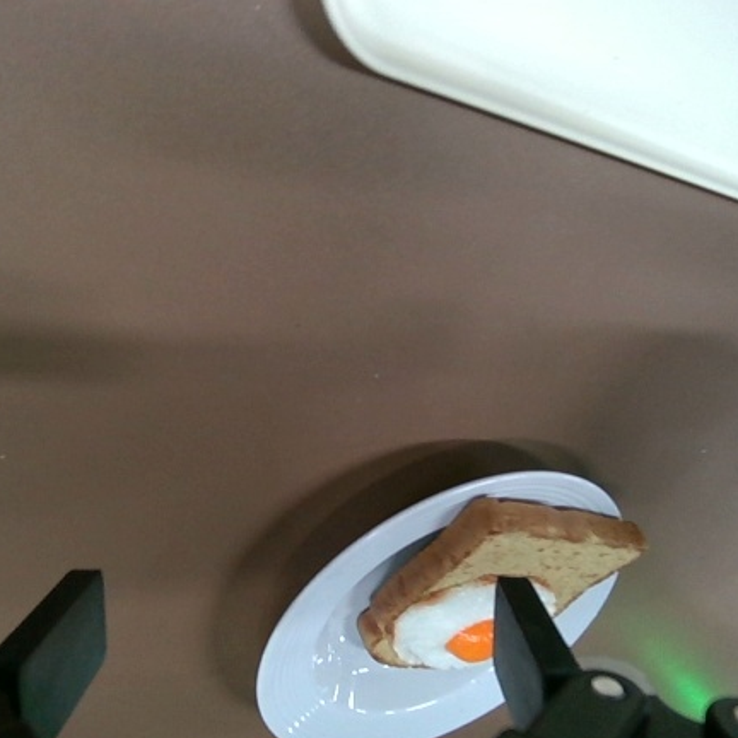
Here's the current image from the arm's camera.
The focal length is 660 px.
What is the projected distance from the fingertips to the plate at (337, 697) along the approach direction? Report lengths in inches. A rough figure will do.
8 in

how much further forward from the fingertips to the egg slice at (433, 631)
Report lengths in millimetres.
171 mm

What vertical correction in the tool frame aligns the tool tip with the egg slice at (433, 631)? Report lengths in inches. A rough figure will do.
down 4 in

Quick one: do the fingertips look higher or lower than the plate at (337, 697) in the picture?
higher

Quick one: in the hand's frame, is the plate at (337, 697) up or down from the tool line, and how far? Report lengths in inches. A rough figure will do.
down 6 in

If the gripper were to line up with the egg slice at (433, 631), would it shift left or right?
right

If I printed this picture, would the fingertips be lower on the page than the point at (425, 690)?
no

